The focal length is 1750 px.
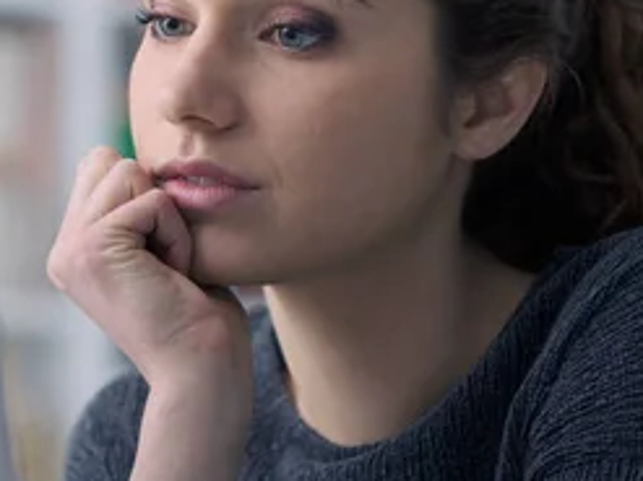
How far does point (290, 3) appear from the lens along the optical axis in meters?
1.02

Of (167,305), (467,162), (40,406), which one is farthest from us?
(40,406)

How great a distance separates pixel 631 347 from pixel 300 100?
0.76 ft

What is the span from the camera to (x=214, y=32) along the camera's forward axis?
1009 millimetres

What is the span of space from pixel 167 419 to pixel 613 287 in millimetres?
279

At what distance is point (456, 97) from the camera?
113 centimetres

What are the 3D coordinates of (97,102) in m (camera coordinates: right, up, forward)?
(-0.34, 0.21, 2.62)

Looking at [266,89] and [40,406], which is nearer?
[266,89]

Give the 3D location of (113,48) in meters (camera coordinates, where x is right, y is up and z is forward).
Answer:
(-0.31, 0.29, 2.63)

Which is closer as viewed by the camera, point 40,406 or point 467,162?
point 467,162

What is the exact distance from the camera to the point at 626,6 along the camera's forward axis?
128cm

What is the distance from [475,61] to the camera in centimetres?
113

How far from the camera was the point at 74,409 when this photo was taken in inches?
103

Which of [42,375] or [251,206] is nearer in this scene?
[251,206]

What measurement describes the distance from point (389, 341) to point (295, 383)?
3.9 inches

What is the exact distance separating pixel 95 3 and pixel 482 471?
5.24 feet

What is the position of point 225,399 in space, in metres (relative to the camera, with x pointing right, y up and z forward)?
(-0.06, -0.09, 1.01)

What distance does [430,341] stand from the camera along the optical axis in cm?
119

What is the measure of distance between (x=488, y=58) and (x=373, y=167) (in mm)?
135

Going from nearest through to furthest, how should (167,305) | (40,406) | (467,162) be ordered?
(167,305) → (467,162) → (40,406)

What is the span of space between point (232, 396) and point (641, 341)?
232 mm

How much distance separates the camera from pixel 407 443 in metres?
1.14

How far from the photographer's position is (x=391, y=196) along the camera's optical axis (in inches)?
42.5
